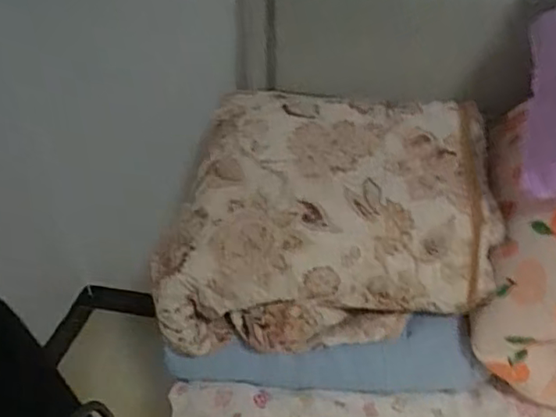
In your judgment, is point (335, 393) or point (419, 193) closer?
point (419, 193)

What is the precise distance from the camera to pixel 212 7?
869mm

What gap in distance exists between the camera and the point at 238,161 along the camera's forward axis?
848mm

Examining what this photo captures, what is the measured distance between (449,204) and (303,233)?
0.621 ft

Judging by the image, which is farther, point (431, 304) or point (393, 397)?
point (393, 397)

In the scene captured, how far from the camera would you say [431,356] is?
0.818 meters

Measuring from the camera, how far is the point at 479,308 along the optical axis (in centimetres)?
75.4

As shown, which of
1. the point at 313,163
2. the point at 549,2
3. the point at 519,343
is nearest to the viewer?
the point at 519,343

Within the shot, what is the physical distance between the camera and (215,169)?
87.5cm

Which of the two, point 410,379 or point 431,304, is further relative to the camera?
point 410,379

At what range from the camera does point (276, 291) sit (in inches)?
28.78

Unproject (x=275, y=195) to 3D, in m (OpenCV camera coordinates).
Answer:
(-0.003, -0.017, 0.781)

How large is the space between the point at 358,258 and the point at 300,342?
0.162 metres

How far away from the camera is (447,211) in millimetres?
748

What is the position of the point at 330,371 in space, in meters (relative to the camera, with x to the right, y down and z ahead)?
(0.074, 0.228, 0.848)

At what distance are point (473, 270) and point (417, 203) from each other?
4.21 inches

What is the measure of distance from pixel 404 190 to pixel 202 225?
0.267 metres

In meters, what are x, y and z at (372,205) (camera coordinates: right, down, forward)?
(0.117, -0.003, 0.754)

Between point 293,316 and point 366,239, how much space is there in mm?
135

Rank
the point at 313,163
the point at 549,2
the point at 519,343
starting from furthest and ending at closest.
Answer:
1. the point at 549,2
2. the point at 313,163
3. the point at 519,343

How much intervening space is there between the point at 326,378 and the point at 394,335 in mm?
123

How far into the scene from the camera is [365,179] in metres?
0.792

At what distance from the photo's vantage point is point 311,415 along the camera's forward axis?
821mm
